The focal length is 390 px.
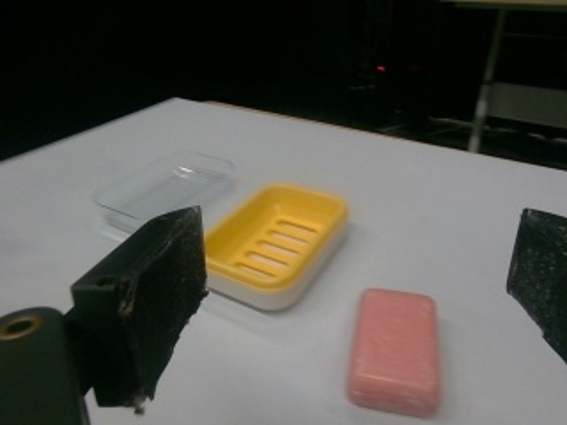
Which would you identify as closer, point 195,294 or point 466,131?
point 195,294

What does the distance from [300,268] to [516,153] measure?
71.76 inches

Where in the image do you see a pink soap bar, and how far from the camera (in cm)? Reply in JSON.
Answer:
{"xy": [394, 349], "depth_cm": 22.3}

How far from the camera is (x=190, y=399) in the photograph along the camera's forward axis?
0.24 m

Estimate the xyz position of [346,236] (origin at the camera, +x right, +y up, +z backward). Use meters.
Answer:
(0.061, -0.023, -0.364)

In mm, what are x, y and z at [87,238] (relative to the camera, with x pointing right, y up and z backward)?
(-192, -25, -398)

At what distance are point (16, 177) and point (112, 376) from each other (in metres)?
0.56

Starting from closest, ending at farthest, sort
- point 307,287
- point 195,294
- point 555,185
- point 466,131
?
point 195,294 < point 307,287 < point 555,185 < point 466,131

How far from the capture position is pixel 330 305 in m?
0.29

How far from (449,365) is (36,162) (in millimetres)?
575

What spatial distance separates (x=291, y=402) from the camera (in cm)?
23.4

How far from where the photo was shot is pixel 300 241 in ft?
1.15

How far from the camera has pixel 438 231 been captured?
360 mm

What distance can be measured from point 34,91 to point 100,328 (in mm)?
861

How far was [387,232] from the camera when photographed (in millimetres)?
365

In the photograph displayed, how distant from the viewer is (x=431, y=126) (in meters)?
1.81

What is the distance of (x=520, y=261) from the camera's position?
8.2 cm

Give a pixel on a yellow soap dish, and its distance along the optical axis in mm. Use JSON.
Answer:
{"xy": [273, 243], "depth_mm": 348}

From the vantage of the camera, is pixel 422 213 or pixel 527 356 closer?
pixel 527 356
